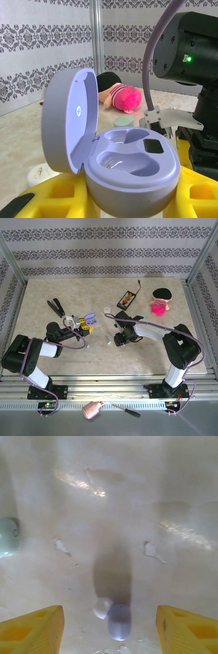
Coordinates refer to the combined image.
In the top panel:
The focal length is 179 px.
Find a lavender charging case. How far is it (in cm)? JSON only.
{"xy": [130, 167], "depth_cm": 7.5}
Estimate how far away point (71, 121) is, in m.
0.08
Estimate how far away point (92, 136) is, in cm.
10.1
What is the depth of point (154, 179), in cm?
6.0
